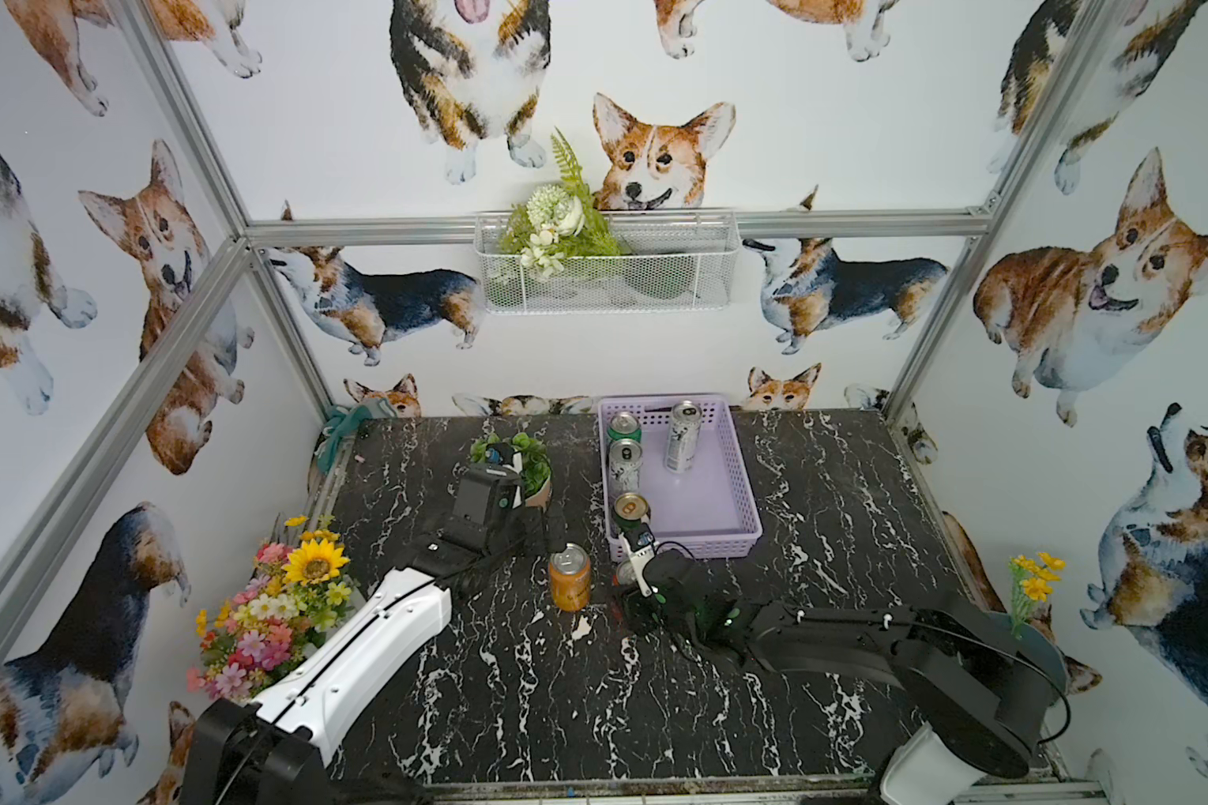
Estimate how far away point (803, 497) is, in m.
1.110
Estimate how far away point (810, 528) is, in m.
1.067
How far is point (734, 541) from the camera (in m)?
0.978
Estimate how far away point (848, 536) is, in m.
1.053
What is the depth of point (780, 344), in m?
1.158
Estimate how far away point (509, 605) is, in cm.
96.9
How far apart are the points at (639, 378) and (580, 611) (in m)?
0.514
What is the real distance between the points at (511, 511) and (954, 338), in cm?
92.6
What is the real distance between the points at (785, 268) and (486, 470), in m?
0.692
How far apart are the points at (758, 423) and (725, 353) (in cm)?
16.7
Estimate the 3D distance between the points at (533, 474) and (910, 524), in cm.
68.6
